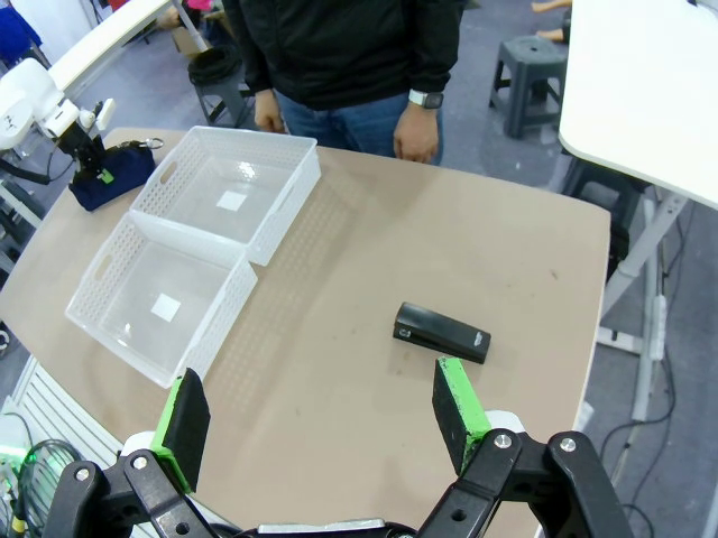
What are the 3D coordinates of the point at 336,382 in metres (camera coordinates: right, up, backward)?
(-0.029, -0.131, -0.494)

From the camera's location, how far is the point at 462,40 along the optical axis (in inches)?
90.59

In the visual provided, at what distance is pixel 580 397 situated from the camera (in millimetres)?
424

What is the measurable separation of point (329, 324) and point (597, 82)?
2.383ft

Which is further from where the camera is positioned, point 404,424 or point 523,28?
point 523,28

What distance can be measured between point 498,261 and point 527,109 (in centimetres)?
166.1

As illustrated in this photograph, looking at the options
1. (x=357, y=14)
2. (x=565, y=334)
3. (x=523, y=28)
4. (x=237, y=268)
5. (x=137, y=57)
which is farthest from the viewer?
(x=137, y=57)

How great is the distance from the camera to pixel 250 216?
653mm

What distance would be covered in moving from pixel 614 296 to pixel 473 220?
0.753 metres

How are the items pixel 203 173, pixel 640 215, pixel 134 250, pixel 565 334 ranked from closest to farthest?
1. pixel 565 334
2. pixel 134 250
3. pixel 203 173
4. pixel 640 215

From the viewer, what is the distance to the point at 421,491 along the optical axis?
0.411 meters

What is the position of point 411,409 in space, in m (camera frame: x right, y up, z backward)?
(0.061, -0.156, -0.461)

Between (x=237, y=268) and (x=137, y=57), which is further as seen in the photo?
(x=137, y=57)

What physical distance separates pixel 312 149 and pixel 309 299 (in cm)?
22.7

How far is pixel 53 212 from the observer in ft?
2.698

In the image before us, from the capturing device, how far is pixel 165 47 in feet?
10.139

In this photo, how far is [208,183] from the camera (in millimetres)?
720

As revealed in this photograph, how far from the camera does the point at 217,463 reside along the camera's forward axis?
468mm

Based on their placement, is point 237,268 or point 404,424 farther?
point 237,268

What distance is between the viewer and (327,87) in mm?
721

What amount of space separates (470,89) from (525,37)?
1.621 feet

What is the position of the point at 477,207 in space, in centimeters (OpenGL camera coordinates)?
(17.4, 10.2, -58.0)

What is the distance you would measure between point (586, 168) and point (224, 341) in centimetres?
125.9
